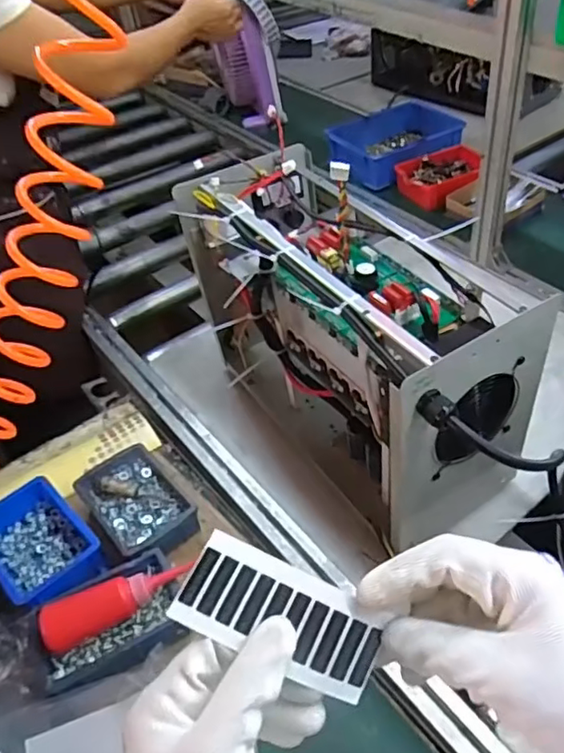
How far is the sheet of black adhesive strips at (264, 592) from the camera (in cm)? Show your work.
Endpoints: (189, 572), (374, 663)
Physical span ≈ 9.9 cm
Span in the image = √((374 − 189)² + (663 − 572)²) = 206 px
Focal length ≈ 590 px
Distance from the camera = focal length × physical span / span in the image = 590 × 9.9 / 206 = 28.4 cm
